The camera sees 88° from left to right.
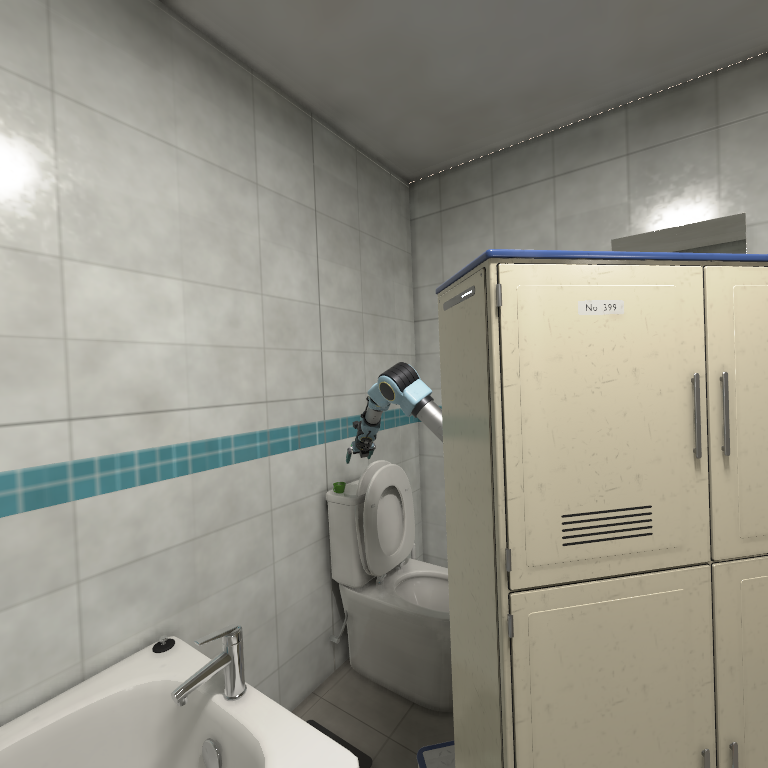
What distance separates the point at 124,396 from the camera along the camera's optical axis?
3.517 ft

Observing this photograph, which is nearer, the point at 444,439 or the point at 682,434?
the point at 682,434

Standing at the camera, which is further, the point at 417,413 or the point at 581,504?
the point at 417,413

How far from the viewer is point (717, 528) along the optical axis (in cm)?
65.8

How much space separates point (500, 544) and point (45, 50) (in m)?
1.48

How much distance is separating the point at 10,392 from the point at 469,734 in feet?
3.92

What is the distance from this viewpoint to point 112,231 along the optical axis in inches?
41.64

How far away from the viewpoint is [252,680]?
1.38 metres

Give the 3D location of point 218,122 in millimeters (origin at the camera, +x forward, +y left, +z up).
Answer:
(1324, 555, 878)

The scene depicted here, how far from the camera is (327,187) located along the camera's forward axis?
5.770ft

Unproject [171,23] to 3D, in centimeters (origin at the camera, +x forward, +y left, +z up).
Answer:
(120.1, 64.7, 109.8)

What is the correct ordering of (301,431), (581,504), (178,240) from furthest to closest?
1. (301,431)
2. (178,240)
3. (581,504)

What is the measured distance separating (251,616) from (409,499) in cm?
78.5

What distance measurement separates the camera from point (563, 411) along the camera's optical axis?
0.60m

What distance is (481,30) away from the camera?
4.325 feet

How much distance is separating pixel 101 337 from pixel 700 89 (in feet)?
7.61

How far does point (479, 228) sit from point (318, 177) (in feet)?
2.92

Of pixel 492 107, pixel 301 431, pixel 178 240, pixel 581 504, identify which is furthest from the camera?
pixel 492 107

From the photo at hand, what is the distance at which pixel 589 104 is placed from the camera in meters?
1.71

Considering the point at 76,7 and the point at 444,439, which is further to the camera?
the point at 76,7

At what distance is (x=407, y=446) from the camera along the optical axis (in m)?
2.26

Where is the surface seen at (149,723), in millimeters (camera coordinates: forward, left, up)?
(961, 571, -827)

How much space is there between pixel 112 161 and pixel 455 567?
1329 mm
